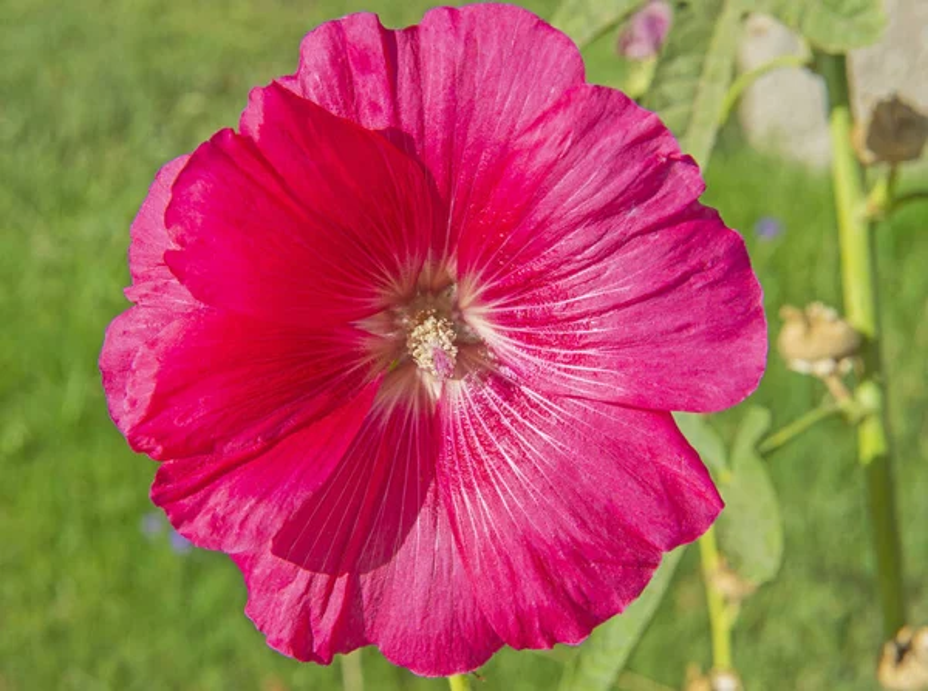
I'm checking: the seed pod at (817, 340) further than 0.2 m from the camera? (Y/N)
Y
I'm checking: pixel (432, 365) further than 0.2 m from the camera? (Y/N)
Y
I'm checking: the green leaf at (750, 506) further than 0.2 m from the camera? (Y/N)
Y
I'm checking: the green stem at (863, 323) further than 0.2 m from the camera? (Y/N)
Y
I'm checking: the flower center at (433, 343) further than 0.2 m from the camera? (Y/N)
Y
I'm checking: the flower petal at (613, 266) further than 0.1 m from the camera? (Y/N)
Y
